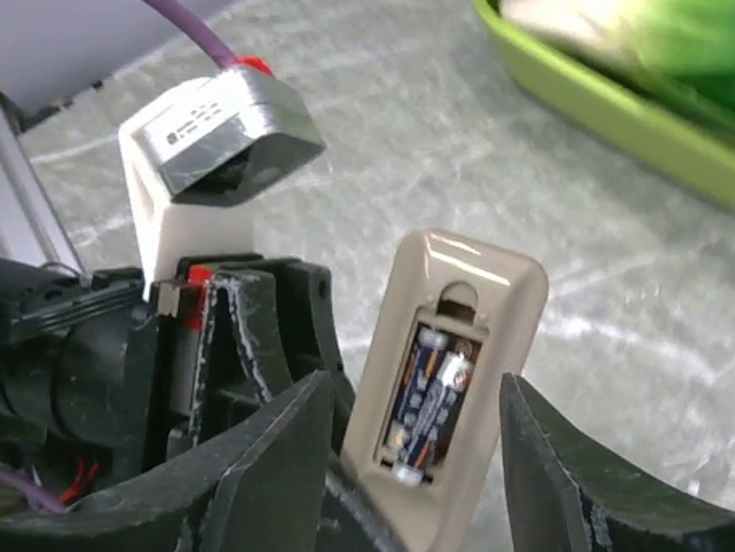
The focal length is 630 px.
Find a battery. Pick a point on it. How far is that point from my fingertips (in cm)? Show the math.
Where the fingertips would meet: at (412, 388), depth ≈ 14.9 cm
Battery: at (443, 397), depth ≈ 19.7 cm
Ahead = object depth - fingertip depth = 19.7 - 14.9 = 4.8 cm
Right of the fingertips ≈ 0.8 cm
Down from the fingertips ≈ 0.9 cm
Total distance = sqrt(ahead^2 + right^2 + down^2) = sqrt(4.8^2 + 0.8^2 + 0.9^2) = 4.9 cm
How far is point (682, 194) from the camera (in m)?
0.444
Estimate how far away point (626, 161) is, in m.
0.456
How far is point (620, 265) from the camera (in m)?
0.431
